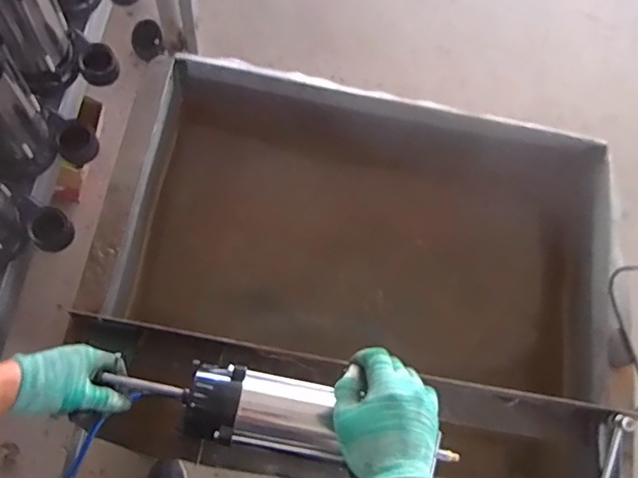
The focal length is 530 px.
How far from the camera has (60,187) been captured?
4.811 ft

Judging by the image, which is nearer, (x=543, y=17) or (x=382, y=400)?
(x=382, y=400)

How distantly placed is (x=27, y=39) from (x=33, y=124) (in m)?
0.105

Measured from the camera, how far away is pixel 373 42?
1.895 meters

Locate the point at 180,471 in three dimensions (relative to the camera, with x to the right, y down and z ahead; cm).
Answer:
(-35.7, 59.8, 128.7)

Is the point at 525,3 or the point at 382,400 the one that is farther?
the point at 525,3

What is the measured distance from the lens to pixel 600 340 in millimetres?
778

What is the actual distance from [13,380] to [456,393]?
0.525 metres

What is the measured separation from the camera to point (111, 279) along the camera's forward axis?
71.2 centimetres

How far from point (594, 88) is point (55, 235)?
1669 millimetres

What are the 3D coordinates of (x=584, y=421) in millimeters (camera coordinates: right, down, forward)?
(352, 246, 713)

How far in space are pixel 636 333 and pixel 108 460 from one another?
158.6cm

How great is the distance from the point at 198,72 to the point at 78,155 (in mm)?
244

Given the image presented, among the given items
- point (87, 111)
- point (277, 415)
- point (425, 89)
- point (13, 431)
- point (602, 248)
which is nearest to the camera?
point (277, 415)

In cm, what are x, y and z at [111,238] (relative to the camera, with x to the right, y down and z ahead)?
(-28.9, 0.1, 72.5)

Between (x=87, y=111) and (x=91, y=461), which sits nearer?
(x=91, y=461)

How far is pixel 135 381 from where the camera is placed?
60.1 centimetres

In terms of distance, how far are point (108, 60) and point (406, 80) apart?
4.166ft

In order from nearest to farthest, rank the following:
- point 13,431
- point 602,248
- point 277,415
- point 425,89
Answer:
1. point 277,415
2. point 602,248
3. point 13,431
4. point 425,89

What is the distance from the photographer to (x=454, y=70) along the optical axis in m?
1.862

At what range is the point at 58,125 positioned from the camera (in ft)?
2.508

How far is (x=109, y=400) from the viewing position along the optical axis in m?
0.572

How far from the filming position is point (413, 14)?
191.0 cm
